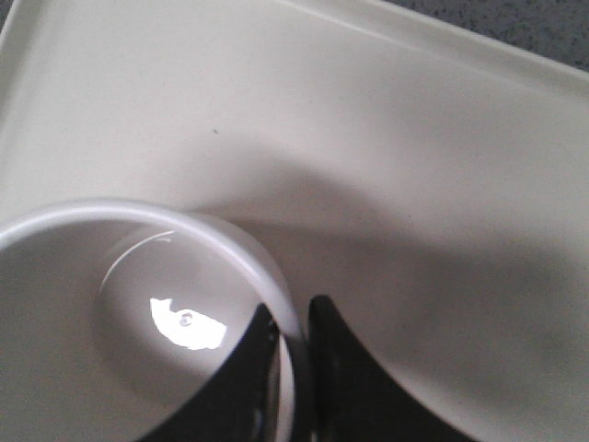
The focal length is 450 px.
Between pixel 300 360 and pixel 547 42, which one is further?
pixel 547 42

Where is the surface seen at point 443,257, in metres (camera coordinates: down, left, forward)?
(0.019, -0.060, 0.181)

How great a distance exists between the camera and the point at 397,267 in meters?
0.183

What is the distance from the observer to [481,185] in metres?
0.180

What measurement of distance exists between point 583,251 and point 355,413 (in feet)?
0.494

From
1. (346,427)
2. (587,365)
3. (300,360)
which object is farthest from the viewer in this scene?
(587,365)

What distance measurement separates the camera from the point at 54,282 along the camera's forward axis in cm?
14.2

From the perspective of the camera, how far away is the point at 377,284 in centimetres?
18.3

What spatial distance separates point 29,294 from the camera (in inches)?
5.27

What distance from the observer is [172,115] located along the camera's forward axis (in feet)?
0.640

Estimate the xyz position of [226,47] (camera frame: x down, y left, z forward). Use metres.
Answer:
(-0.069, 0.028, 0.194)

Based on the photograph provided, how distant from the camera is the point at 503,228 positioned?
0.588 ft

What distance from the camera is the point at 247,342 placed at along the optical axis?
9.1cm

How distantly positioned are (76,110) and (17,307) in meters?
0.101

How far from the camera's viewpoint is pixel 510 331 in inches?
7.01

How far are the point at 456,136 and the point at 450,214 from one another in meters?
0.031

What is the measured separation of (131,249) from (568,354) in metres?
0.171

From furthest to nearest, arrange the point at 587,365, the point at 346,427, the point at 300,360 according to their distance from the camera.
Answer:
the point at 587,365, the point at 300,360, the point at 346,427

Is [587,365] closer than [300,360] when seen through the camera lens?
No

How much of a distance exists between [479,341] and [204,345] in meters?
0.107

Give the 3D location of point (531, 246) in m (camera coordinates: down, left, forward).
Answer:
(0.014, -0.093, 0.178)

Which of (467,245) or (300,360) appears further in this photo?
(467,245)

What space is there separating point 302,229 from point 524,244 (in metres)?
0.087
